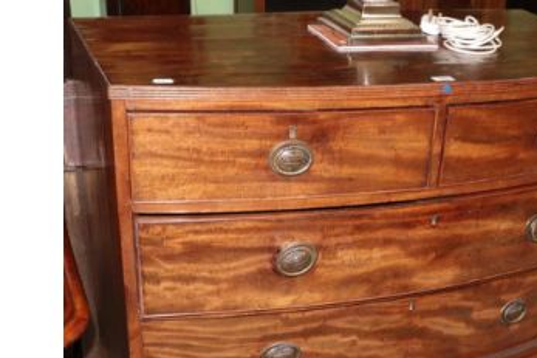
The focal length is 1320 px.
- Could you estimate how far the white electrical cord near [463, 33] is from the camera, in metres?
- 2.55 meters
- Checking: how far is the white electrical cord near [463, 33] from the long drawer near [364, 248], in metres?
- 0.48 meters
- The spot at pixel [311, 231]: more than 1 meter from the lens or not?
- yes
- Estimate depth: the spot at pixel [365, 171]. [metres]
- 2.34 meters
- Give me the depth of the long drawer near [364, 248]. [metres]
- 2.43 meters
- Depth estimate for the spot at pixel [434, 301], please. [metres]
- 2.59 meters
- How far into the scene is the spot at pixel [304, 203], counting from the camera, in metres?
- 2.33 meters
